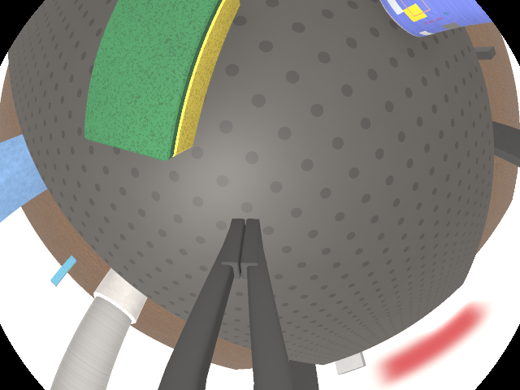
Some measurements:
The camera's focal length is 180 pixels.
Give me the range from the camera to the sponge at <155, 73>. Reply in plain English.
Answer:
The depth is 5.6 cm.
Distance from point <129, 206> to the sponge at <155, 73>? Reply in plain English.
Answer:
They're about 11.1 cm apart.
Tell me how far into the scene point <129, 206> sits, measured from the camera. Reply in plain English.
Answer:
That's 12.3 cm.
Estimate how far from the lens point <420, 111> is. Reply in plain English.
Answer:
Point <420, 111> sits about 8.7 cm away.
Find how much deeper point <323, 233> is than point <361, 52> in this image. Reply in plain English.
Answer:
5.6 cm more distance.
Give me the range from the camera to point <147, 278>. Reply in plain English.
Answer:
It's roughly 16.3 cm from the lens.
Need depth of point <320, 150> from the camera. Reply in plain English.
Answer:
Around 10.4 cm.
